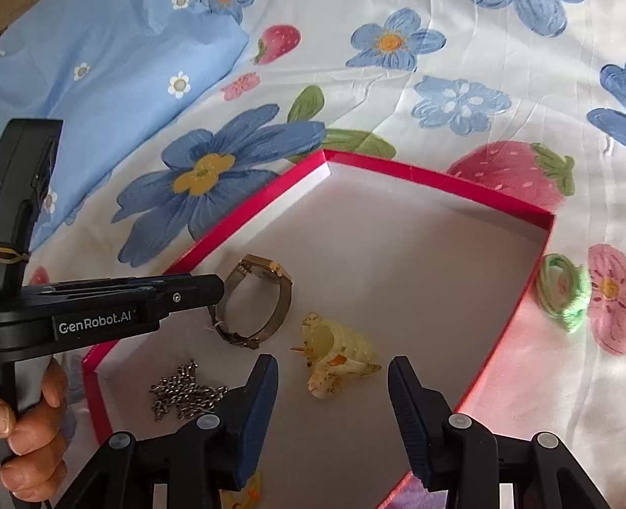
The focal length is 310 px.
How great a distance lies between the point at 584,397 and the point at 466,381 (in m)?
0.07

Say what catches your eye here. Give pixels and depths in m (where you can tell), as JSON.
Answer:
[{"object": "red-rimmed box", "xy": [424, 172], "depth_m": 0.218}, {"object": "silver chain", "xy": [185, 390]}, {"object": "blue pillow", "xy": [96, 62]}, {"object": "green hair tie", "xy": [562, 290]}, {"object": "gold watch", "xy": [255, 299], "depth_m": 0.209}]

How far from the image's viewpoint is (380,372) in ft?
0.48

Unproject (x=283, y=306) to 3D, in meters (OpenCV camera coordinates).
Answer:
(-0.018, 0.031, 0.186)

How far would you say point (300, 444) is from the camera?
13.2 centimetres

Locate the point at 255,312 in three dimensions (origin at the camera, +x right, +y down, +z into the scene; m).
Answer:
(-0.038, 0.038, 0.201)

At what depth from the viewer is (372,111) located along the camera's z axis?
1.092ft

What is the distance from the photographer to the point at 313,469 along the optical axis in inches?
4.76

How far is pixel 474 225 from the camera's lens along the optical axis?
194mm

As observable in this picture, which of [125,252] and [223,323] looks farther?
[125,252]

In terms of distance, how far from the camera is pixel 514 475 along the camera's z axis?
53 millimetres

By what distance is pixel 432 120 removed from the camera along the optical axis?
30.4cm

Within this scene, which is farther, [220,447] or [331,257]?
[331,257]

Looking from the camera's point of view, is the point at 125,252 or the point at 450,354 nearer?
the point at 450,354

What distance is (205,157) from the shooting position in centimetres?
37.7

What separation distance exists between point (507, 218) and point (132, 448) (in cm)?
22.9

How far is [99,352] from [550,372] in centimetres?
30.2

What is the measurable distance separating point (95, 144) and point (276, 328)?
51.1 centimetres
